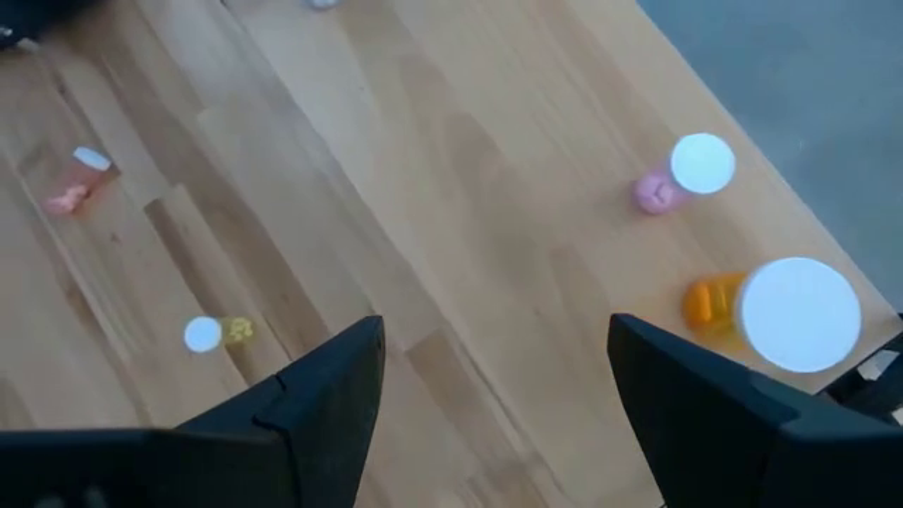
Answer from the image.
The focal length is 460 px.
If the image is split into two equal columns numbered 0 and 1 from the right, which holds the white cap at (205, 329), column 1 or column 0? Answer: column 1
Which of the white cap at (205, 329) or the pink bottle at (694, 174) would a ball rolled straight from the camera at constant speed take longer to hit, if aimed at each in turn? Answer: the white cap
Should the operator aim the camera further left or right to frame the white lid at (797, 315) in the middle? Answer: right
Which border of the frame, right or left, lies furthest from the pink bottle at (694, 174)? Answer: left
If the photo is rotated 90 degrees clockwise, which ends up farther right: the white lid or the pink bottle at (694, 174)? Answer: the pink bottle
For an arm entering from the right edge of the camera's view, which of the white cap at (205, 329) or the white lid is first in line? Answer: the white lid
